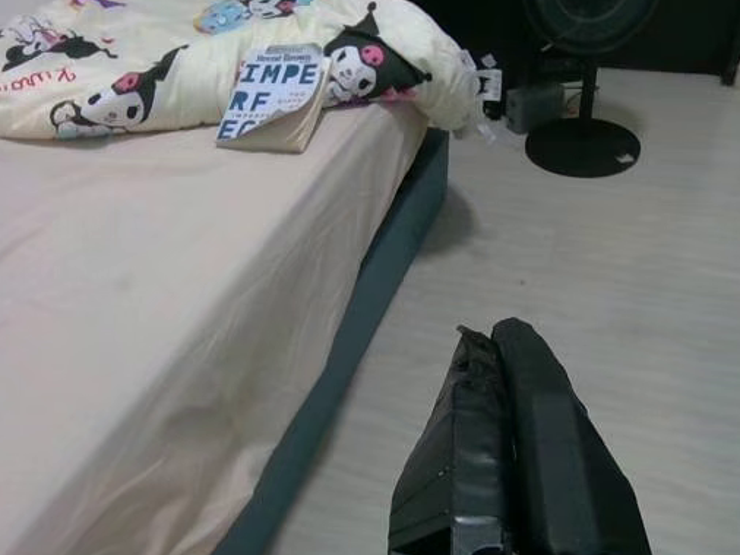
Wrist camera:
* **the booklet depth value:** 37 inches
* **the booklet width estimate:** 6 inches
